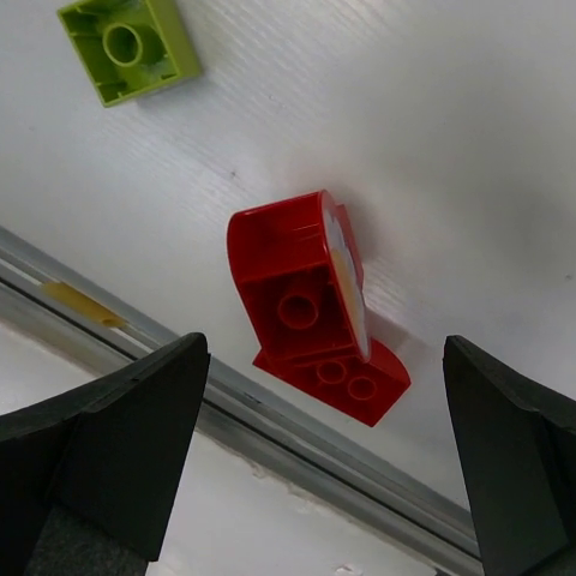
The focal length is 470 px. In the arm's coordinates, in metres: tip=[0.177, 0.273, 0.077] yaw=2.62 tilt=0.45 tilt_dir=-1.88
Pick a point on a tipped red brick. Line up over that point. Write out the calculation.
Tipped red brick: pixel (295, 300)
Where the gripper would land: (325, 335)
Offset right in the picture ≈ -0.010 m
Offset up in the picture ≈ 0.010 m
Picture right, in the arm's axes = (cos(yaw), sin(yaw)) = (cos(2.62), sin(2.62)) = (-0.867, 0.498)
Picture up, in the arm's axes = (-sin(yaw), cos(yaw)) = (-0.498, -0.867)
Move = offset right * picture right + offset up * picture up = -0.010 * (-0.867, 0.498) + 0.010 * (-0.498, -0.867) = (0.004, -0.014) m
New position = tip + move = (0.177, 0.273) + (0.004, -0.014) = (0.181, 0.259) m
Distance to move = sqrt(0.004^2 + (-0.014)^2) = 0.015 m
Already lined up (within 0.02 m)? 0.015 < 0.02, so yes
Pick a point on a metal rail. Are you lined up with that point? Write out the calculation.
Metal rail: pixel (225, 403)
Where the gripper would land: (325, 335)
Offset right in the picture ≈ -0.064 m
Offset up in the picture ≈ -0.083 m
Picture right, in the arm's axes = (cos(yaw), sin(yaw)) = (cos(2.62), sin(2.62)) = (-0.867, 0.498)
Picture up, in the arm's axes = (-sin(yaw), cos(yaw)) = (-0.498, -0.867)
Move = offset right * picture right + offset up * picture up = -0.064 * (-0.867, 0.498) + (-0.083) * (-0.498, -0.867) = (0.097, 0.040) m
New position = tip + move = (0.177, 0.273) + (0.097, 0.040) = (0.274, 0.313) m
Distance to move = sqrt(0.097^2 + 0.040^2) = 0.105 m
Lined up (within 0.02 m)? 0.105 >= 0.02, so no
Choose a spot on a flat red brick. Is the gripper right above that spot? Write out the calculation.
Flat red brick: pixel (348, 382)
Where the gripper would land: (325, 335)
Offset right in the picture ≈ 0.004 m
Offset up in the picture ≈ -0.047 m
Picture right, in the arm's axes = (cos(yaw), sin(yaw)) = (cos(2.62), sin(2.62)) = (-0.867, 0.498)
Picture up, in the arm's axes = (-sin(yaw), cos(yaw)) = (-0.498, -0.867)
Move = offset right * picture right + offset up * picture up = 0.004 * (-0.867, 0.498) + (-0.047) * (-0.498, -0.867) = (0.020, 0.043) m
New position = tip + move = (0.177, 0.273) + (0.020, 0.043) = (0.197, 0.316) m
Distance to move = sqrt(0.020^2 + 0.043^2) = 0.047 m
Lined up (within 0.02 m)? 0.047 >= 0.02, so no
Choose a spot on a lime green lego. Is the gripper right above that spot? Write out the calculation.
Lime green lego: pixel (127, 42)
Where the gripper would land: (325, 335)
Offset right in the picture ≈ -0.073 m
Offset up in the picture ≈ 0.089 m
Picture right, in the arm's axes = (cos(yaw), sin(yaw)) = (cos(2.62), sin(2.62)) = (-0.867, 0.498)
Picture up, in the arm's axes = (-sin(yaw), cos(yaw)) = (-0.498, -0.867)
Move = offset right * picture right + offset up * picture up = -0.073 * (-0.867, 0.498) + 0.089 * (-0.498, -0.867) = (0.019, -0.114) m
New position = tip + move = (0.177, 0.273) + (0.019, -0.114) = (0.196, 0.159) m
Distance to move = sqrt(0.019^2 + (-0.114)^2) = 0.116 m
Lined up (within 0.02 m)? 0.116 >= 0.02, so no
